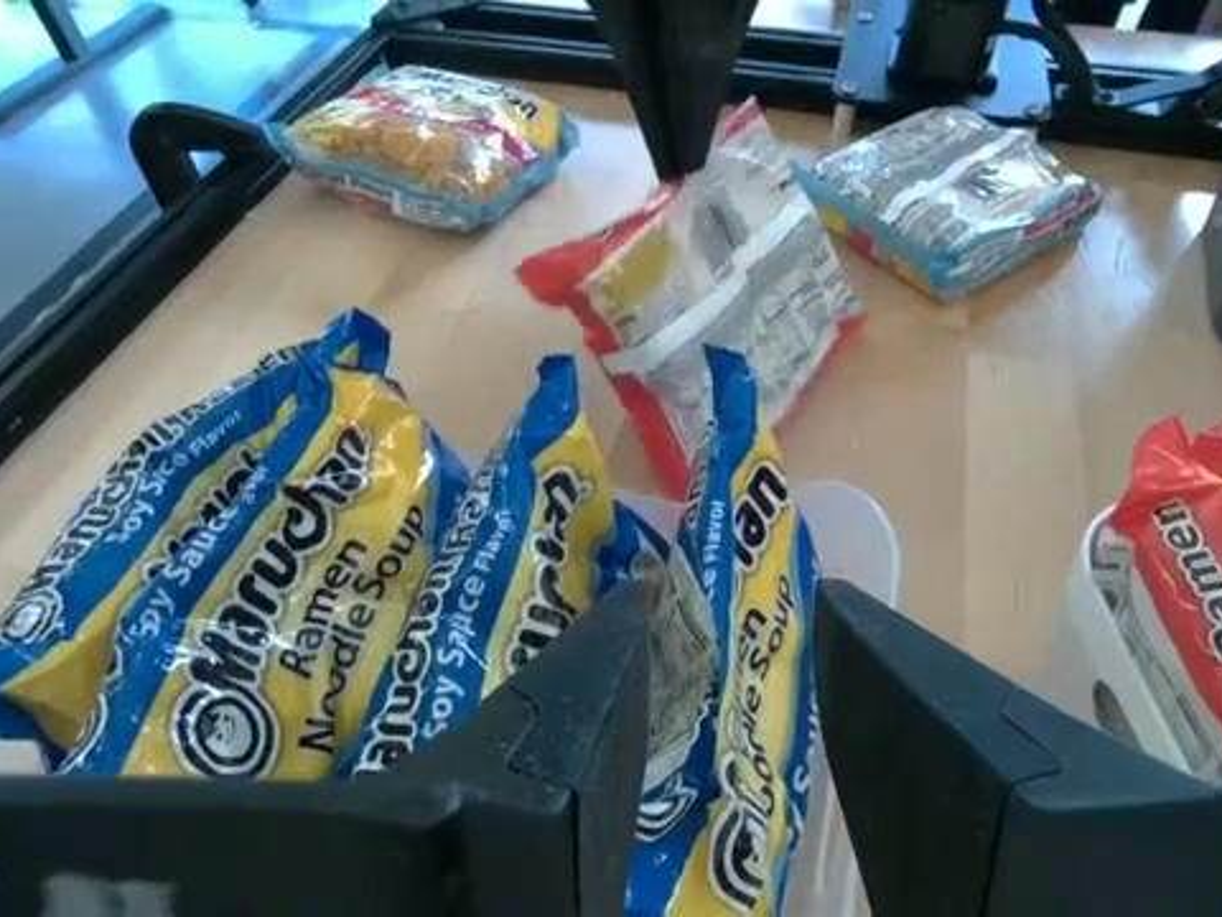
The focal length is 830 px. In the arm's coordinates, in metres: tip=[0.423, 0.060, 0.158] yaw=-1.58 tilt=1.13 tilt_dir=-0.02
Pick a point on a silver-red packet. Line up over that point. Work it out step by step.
Silver-red packet: at (706, 268)
Where the gripper would land: (704, 782)
Error right in the picture ~ 0.010 m
Error up in the picture ~ 0.193 m
Picture right, in the arm's axes = (cos(yaw), sin(yaw)) = (cos(-1.58), sin(-1.58)) = (-0.009, -1.000)
Picture up, in the arm's axes = (-sin(yaw), cos(yaw)) = (1.000, -0.009)
Move = error right * picture right + error up * picture up = 0.010 * (-0.009, -1.000) + 0.193 * (1.000, -0.009) = (0.193, -0.012) m
Goal = tip + move = (0.423, 0.060) + (0.193, -0.012) = (0.616, 0.048) m
Length of the move = sqrt(0.193**2 + (-0.012)**2) = 0.193 m
Lined up already (within 0.02 m)? 0.193 >= 0.02, so no
